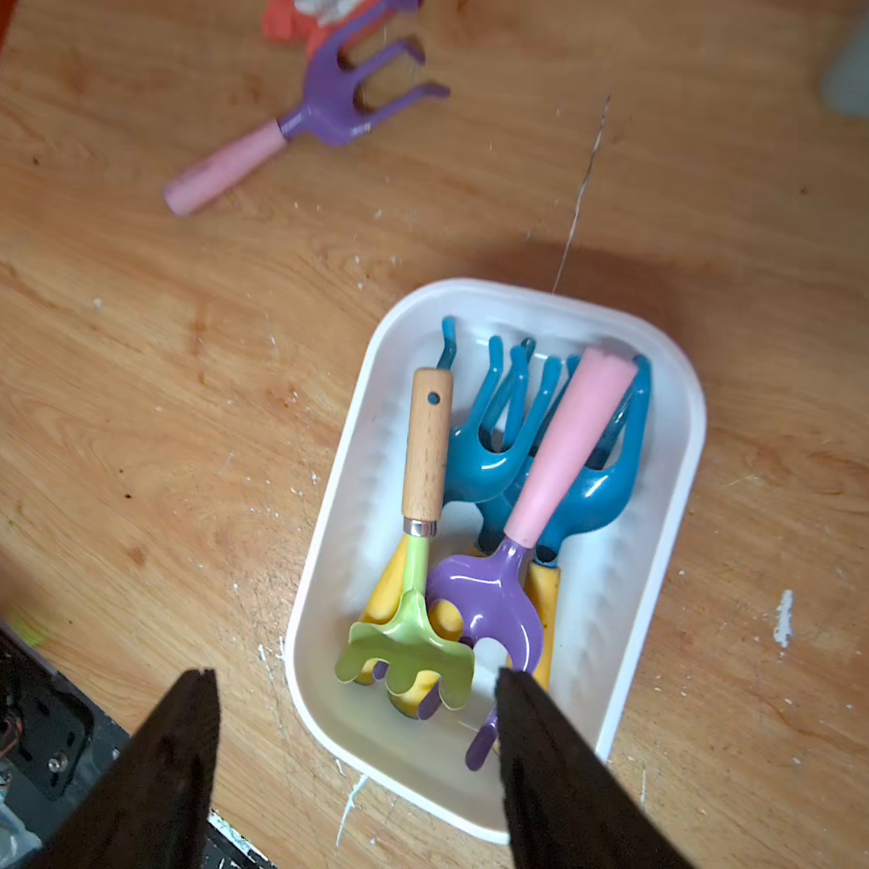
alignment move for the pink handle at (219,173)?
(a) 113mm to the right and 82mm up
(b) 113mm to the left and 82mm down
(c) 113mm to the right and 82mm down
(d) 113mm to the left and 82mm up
d
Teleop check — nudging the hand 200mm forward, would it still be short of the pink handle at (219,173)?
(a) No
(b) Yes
b
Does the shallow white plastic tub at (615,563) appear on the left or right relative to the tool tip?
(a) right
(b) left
a
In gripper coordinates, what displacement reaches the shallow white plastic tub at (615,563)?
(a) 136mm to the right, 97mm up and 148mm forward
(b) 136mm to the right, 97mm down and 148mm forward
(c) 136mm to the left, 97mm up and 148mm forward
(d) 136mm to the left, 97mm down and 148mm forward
b
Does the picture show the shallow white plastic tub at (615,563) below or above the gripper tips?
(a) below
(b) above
b
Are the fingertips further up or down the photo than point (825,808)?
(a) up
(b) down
a
